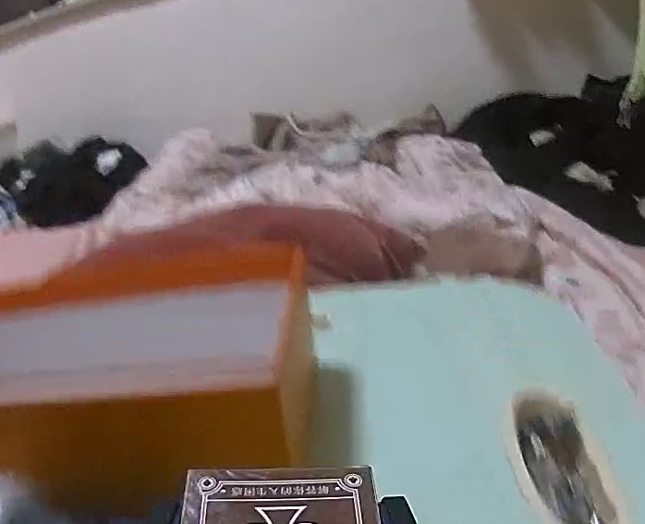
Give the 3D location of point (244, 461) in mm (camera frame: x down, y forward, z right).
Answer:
(67, 182, -26)

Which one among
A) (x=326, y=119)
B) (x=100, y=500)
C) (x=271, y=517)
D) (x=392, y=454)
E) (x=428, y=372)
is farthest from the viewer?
(x=326, y=119)

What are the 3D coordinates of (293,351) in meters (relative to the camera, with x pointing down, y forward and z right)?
(0.034, 0.212, -0.011)

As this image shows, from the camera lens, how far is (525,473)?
0.21 meters

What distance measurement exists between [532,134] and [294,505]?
128.1cm

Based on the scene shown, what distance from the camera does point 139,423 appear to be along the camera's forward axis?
0.18m

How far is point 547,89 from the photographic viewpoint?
1.29m

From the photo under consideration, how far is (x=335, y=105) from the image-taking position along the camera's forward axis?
1382 millimetres

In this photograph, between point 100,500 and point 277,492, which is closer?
point 277,492

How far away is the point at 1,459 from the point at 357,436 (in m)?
0.15

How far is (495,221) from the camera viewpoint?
0.70m

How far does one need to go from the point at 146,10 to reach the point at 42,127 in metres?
0.46

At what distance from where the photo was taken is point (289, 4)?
1318mm

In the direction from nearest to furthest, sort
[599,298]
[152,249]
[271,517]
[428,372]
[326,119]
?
[271,517] < [428,372] < [152,249] < [599,298] < [326,119]

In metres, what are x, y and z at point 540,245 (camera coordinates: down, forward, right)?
(-0.033, 0.785, 0.313)

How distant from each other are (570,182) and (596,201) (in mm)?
74

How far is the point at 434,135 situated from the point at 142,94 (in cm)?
76.0

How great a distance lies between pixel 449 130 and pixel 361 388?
1167 mm

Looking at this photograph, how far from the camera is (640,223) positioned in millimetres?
991

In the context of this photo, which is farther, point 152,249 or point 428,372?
point 152,249

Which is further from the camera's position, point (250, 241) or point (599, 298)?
point (599, 298)

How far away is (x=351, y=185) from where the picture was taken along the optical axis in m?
0.74

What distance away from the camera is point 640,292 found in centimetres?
61.4
